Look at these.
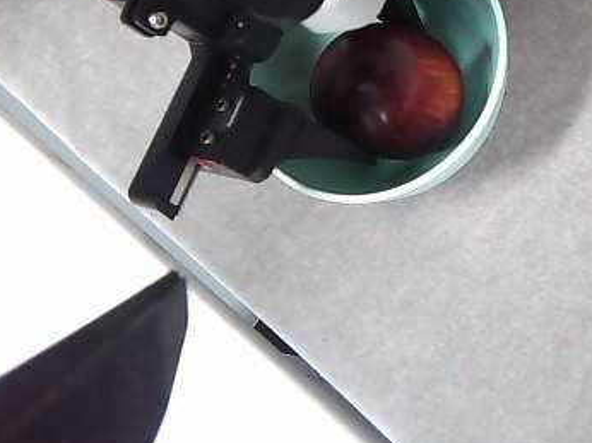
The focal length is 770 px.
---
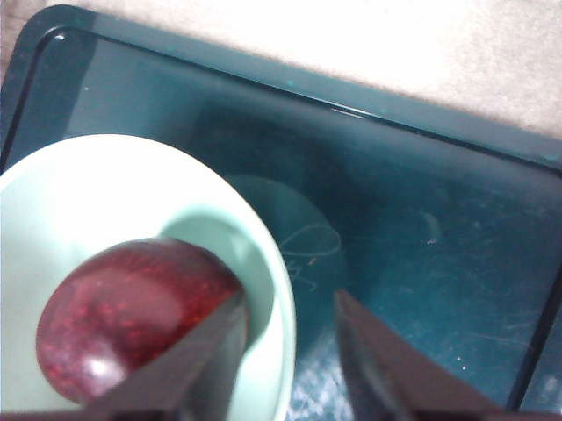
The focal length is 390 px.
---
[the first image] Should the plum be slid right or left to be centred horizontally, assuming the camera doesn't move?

left

